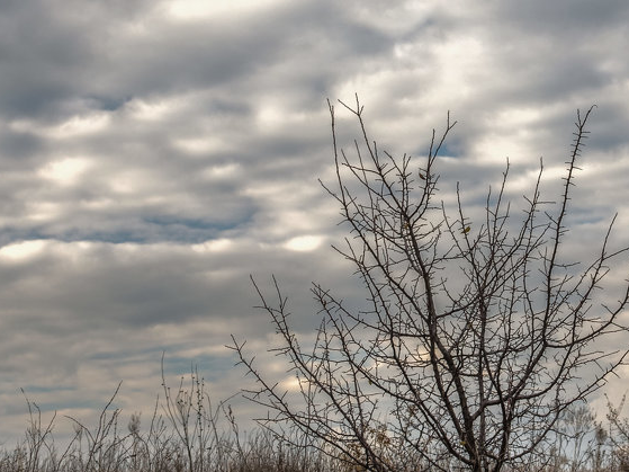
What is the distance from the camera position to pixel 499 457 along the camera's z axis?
682 cm

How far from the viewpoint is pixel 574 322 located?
22.7 feet

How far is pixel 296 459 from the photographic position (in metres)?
11.8

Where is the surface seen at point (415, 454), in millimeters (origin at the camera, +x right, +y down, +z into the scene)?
(753, 1599, 7080)

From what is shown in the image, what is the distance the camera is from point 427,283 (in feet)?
23.1

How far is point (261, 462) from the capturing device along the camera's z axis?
39.4 ft

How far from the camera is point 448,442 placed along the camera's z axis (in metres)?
6.86

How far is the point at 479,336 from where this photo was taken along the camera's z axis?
6.90m

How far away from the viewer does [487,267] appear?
699 centimetres

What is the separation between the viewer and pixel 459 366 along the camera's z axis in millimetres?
6916
